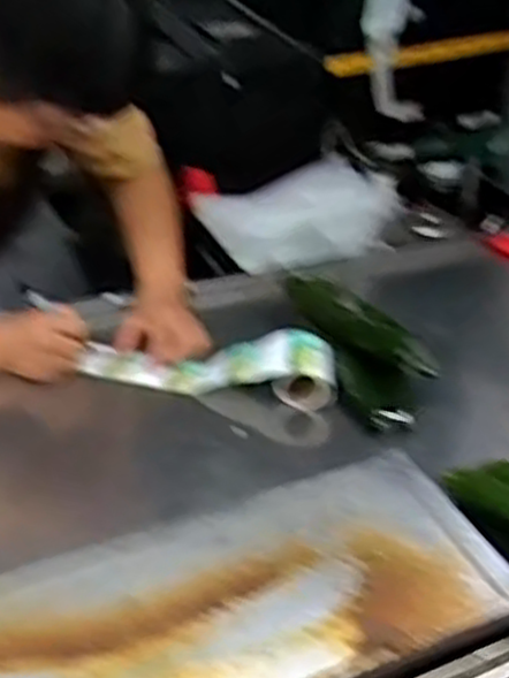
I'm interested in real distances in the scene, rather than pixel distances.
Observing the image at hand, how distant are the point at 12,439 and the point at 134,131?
0.43m

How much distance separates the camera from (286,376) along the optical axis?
1.01 metres

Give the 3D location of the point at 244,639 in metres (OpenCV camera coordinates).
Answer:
(-0.006, 0.189, 0.534)

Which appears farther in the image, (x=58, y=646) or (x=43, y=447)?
(x=43, y=447)

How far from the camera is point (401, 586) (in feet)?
1.89

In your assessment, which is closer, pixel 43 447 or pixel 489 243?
pixel 43 447

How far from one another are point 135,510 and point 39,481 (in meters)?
0.19

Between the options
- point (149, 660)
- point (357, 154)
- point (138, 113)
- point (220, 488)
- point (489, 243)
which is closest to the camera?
point (149, 660)

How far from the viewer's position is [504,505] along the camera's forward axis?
2.347 ft

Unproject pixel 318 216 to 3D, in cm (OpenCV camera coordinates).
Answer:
(10.9, -20.2, 151.9)

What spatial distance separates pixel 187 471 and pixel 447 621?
0.43m

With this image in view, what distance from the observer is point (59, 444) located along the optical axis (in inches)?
41.98

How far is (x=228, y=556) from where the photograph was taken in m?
0.59

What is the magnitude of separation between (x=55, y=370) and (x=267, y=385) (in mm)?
254

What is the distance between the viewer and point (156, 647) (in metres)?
0.53

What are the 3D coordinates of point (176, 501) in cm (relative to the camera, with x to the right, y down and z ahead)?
(-8.0, 16.9, 89.9)

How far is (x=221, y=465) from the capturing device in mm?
911

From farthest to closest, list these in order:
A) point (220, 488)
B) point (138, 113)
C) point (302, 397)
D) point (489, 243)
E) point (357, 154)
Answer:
point (357, 154) → point (489, 243) → point (138, 113) → point (302, 397) → point (220, 488)

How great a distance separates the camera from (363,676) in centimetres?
50.7

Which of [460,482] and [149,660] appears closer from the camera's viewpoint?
[149,660]

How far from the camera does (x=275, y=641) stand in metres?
0.53

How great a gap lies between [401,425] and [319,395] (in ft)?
0.34

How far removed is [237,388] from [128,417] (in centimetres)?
13.9
